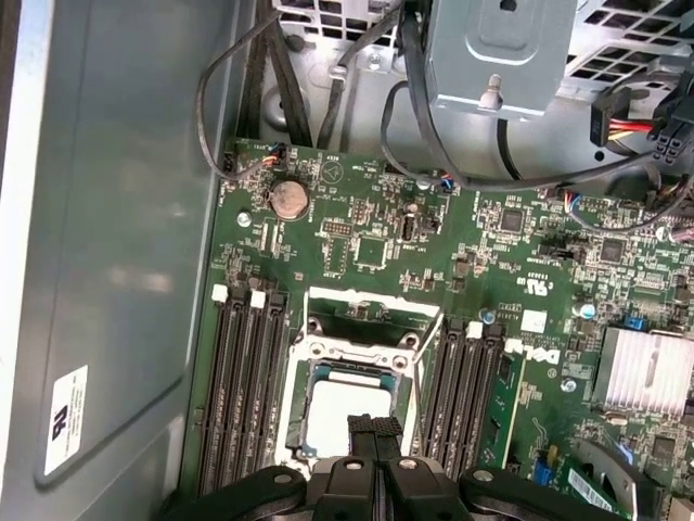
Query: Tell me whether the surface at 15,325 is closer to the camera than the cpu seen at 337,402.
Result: yes
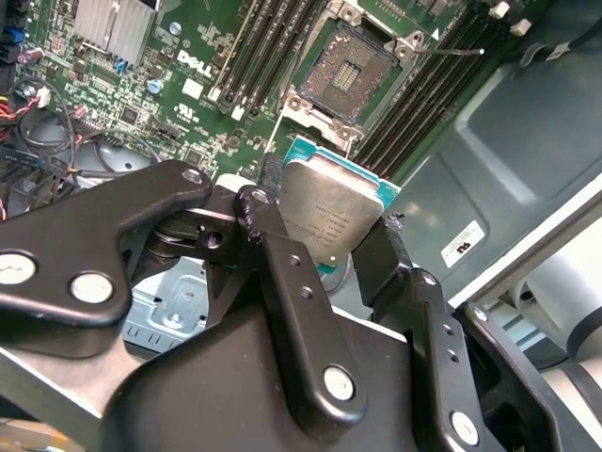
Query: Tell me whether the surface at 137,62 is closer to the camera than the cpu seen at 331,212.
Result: no
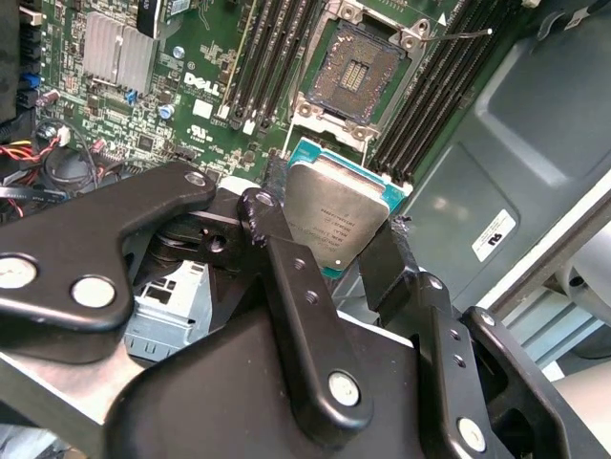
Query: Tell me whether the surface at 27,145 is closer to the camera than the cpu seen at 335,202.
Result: no
